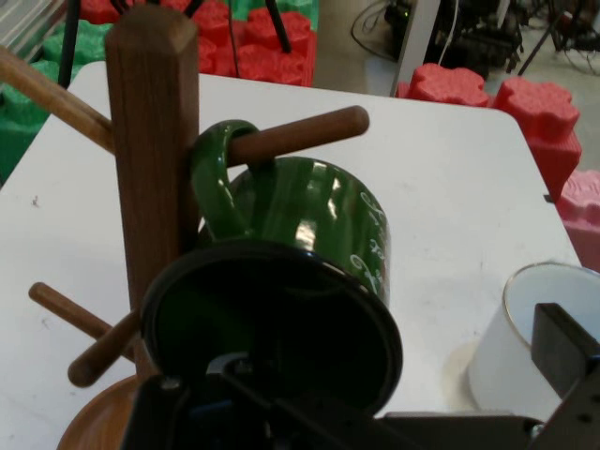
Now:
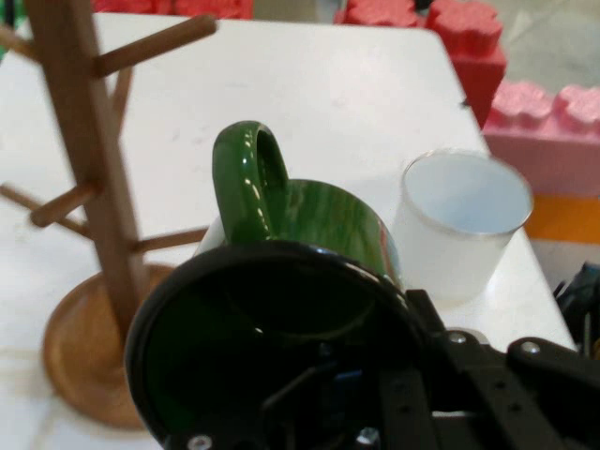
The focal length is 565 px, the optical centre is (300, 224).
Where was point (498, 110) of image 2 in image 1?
[565, 199]
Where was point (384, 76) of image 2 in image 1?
[459, 159]
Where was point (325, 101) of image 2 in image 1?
[394, 182]
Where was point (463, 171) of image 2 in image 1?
[575, 289]
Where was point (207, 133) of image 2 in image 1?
hidden
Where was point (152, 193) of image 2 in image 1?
hidden
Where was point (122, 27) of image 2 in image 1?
hidden
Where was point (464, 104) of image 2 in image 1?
[549, 198]
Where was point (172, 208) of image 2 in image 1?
hidden
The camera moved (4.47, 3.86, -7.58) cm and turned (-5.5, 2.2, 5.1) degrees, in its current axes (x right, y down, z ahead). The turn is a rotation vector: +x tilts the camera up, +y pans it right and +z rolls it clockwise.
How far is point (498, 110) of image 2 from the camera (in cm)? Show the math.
Match in image 1: (565, 199)
Lens distortion: small
With the camera's turn undone = (565, 199) rotated by (5.5, -2.2, -5.1) degrees = (536, 123)
Parallax in x = 536 - 498 = 38 px
Pixels from centre = 536 - 300 = 236 px
Depth = (focal length * move right - pixels from centre * move ahead) / parallax = (565 * 4.47 - 236 * (-7.58)) / 38 = (2525.55 - (-1788.88)) / 38 = 4314.43 / 38 = 113.5 cm
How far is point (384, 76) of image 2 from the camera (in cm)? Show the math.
Match in image 1: (459, 159)
Lens distortion: small
With the camera's turn undone = (459, 159) rotated by (5.5, -2.2, -5.1) degrees = (429, 91)
Parallax in x = 429 - 384 = 45 px
Pixels from centre = 429 - 300 = 129 px
Depth = (focal length * move right - pixels from centre * move ahead) / parallax = (565 * 4.47 - 129 * (-7.58)) / 45 = (2525.55 - (-977.82)) / 45 = 3503.37 / 45 = 77.9 cm
